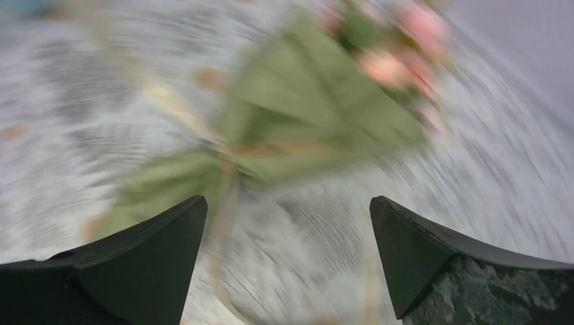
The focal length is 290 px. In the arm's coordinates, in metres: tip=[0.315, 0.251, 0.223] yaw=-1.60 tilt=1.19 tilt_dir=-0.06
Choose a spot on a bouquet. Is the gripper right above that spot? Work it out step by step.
Bouquet: pixel (334, 97)
Going straight down, the gripper lands at: (274, 235)
Error right in the image ≈ 0.062 m
Error up in the image ≈ 0.146 m
Image right, in the arm's axes = (cos(yaw), sin(yaw)) = (cos(-1.60), sin(-1.60)) = (-0.029, -1.000)
Image up, in the arm's axes = (-sin(yaw), cos(yaw)) = (1.000, -0.029)
Move = error right × image right + error up × image up = 0.062 × (-0.029, -1.000) + 0.146 × (1.000, -0.029) = (0.144, -0.066) m
New position = tip + move = (0.315, 0.251) + (0.144, -0.066) = (0.459, 0.185) m
Distance to move = √(0.144² + (-0.066)²) = 0.158 m
Lined up (within 0.02 m)? 0.158 ≥ 0.02, so no
